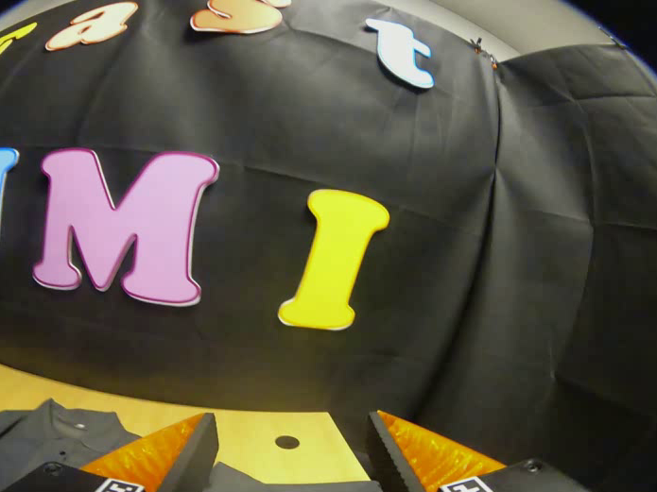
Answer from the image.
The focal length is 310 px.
| the spot at x=343, y=127 range from camera | 0.577 m. |
| greater camera distance (the spot at x=169, y=336, the spot at x=529, y=212) | The spot at x=529, y=212. |
| nearest to cam (the spot at x=65, y=246|the spot at x=202, y=347) | The spot at x=65, y=246. |
| the spot at x=335, y=203 range from camera | 0.591 m. |
| the spot at x=429, y=207 depth | 0.681 m. |
| direct distance the spot at x=335, y=203–the spot at x=202, y=347 | 0.432 m. |
| line length the spot at x=169, y=336 to the spot at x=343, y=127 | 0.601 m. |
